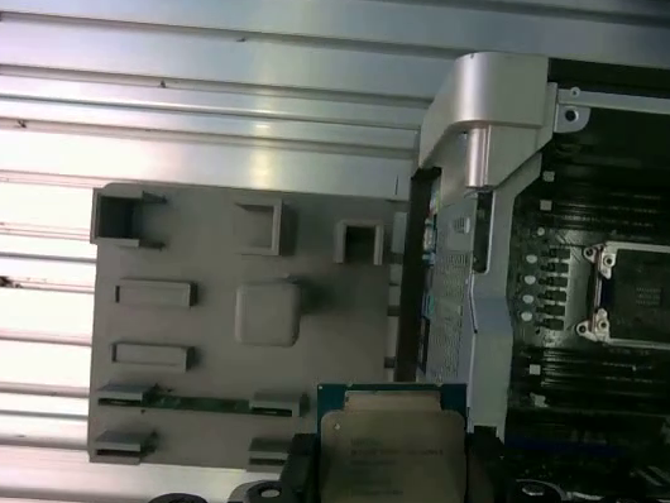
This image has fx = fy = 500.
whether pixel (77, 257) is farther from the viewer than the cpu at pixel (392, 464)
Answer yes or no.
yes
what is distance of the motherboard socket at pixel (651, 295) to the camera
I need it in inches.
13.8 in
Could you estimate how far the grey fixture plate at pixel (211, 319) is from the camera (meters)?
0.375 m
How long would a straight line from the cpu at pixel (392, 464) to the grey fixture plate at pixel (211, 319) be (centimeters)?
25.3 cm
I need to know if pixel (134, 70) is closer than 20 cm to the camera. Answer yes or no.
no
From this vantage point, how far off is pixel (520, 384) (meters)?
0.352 m
